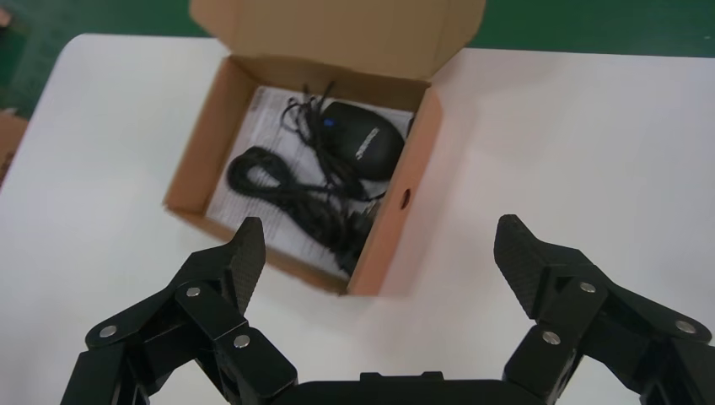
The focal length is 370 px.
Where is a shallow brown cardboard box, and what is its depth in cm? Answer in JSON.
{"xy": [373, 45], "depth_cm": 32.3}
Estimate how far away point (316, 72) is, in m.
0.36
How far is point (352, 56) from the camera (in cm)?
33.1
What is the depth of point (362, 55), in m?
0.33
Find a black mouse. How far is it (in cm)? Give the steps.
Pixel: (363, 138)
Opposite edges: (348, 165), (370, 112)
Apparent size = sqrt((370 - 348)**2 + (165 - 112)**2) = 57 px
Actual size ~ 5.6 cm
Depth = focal length * actual size / apparent size = 370 * 5.6 / 57 = 36.4 cm
